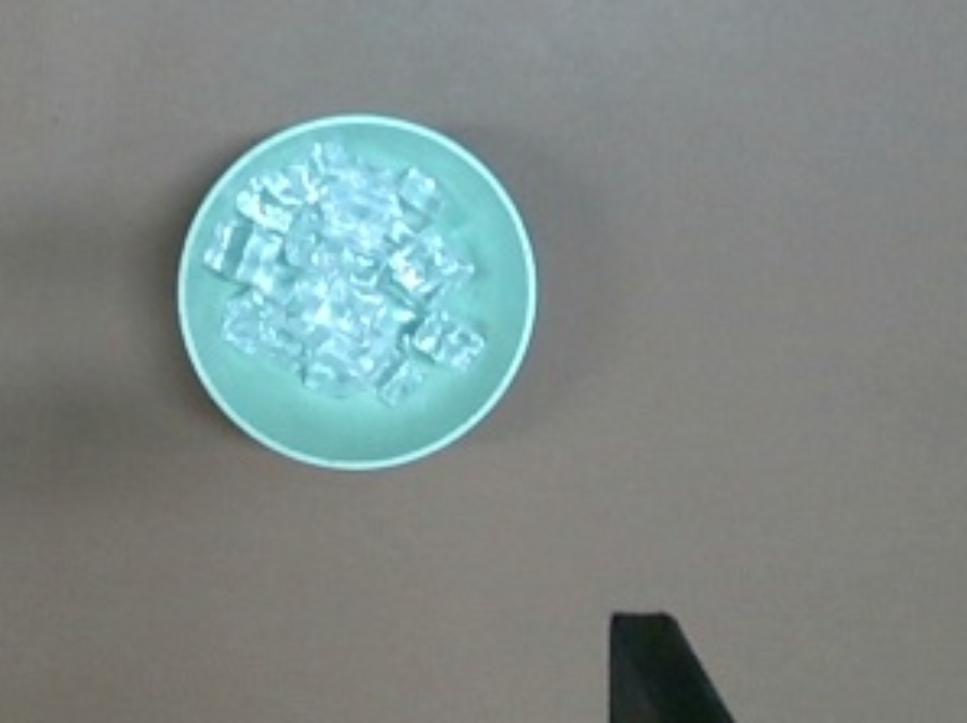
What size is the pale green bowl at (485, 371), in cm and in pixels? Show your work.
Physical size ≈ 13.6 cm
Edges: (176, 291), (537, 291)
Size in pixels = 537 - 176 = 361 px
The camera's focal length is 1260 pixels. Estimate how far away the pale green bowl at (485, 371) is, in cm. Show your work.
Depth = focal length × physical size / size in pixels = 1260 × 13.6 / 361 = 47.5 cm
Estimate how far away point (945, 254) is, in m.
0.53
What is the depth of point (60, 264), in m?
0.52
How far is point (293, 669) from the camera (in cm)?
53.8
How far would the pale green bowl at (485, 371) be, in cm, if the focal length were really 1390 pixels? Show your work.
Depth = focal length × physical size / size in pixels = 1390 × 13.6 / 361 = 52.4 cm
